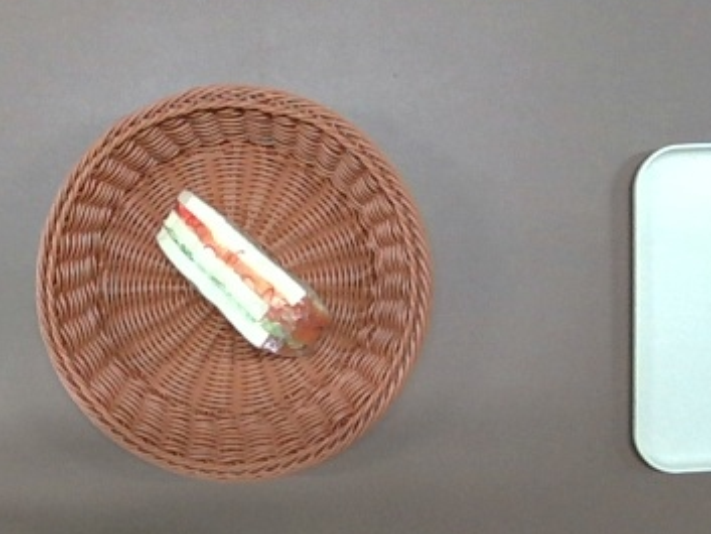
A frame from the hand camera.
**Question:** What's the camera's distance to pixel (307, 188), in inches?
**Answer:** 24.4 in.

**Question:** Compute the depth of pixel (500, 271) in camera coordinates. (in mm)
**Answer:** 655 mm.

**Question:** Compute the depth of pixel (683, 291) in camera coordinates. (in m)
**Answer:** 0.674 m.

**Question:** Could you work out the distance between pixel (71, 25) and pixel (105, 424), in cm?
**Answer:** 31.4 cm.

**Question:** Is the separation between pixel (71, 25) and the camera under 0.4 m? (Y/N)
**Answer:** N.

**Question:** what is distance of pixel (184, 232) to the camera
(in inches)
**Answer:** 22.0 in.

